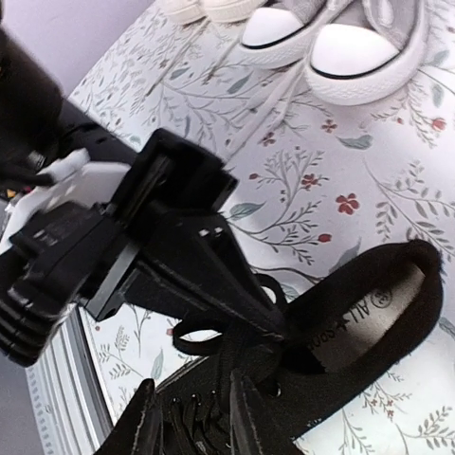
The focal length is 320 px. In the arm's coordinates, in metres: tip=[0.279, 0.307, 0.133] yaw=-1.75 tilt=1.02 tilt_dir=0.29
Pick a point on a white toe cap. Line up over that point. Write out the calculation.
White toe cap: pixel (346, 49)
Where the gripper would land: (279, 375)
Offset right in the picture ≈ 0.082 m
Offset up in the picture ≈ 0.199 m
Picture right, in the arm's axes = (cos(yaw), sin(yaw)) = (cos(-1.75), sin(-1.75)) = (-0.178, -0.984)
Picture up, in the arm's axes = (-sin(yaw), cos(yaw)) = (0.984, -0.178)
Move = offset right × picture right + offset up × picture up = 0.082 × (-0.178, -0.984) + 0.199 × (0.984, -0.178) = (0.181, -0.116) m
Goal = tip + move = (0.279, 0.307) + (0.181, -0.116) = (0.460, 0.191) m
Distance to move = √(0.181² + (-0.116)²) = 0.215 m
Already lined up (within 0.02 m)? 0.215 ≥ 0.02, so no
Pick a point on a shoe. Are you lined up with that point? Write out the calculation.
Shoe: pixel (367, 54)
Where the gripper would land: (279, 375)
Offset right in the picture ≈ 0.095 m
Offset up in the picture ≈ 0.190 m
Picture right, in the arm's axes = (cos(yaw), sin(yaw)) = (cos(-1.75), sin(-1.75)) = (-0.178, -0.984)
Picture up, in the arm's axes = (-sin(yaw), cos(yaw)) = (0.984, -0.178)
Move = offset right × picture right + offset up × picture up = 0.095 × (-0.178, -0.984) + 0.190 × (0.984, -0.178) = (0.170, -0.127) m
Goal = tip + move = (0.279, 0.307) + (0.170, -0.127) = (0.449, 0.180) m
Distance to move = √(0.170² + (-0.127)²) = 0.212 m
Lined up (within 0.02 m)? 0.212 ≥ 0.02, so no
